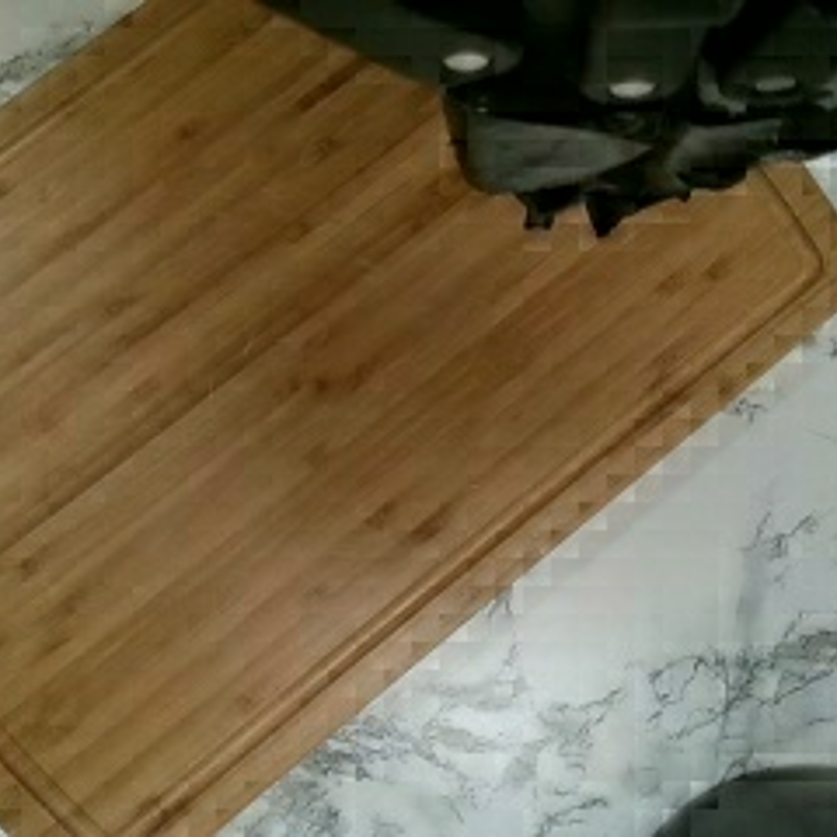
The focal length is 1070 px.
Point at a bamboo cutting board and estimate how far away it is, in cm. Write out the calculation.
Location: (294, 434)
Opposite edges: (46, 76), (486, 599)
Size in pixels = √((486 − 46)² + (599 − 76)²) = 683 px
Real size ≈ 29.3 cm
Depth = focal length × real size / size in pixels = 1070 × 29.3 / 683 = 45.9 cm
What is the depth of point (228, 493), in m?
0.43
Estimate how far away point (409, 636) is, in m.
0.42
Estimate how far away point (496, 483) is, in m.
0.43
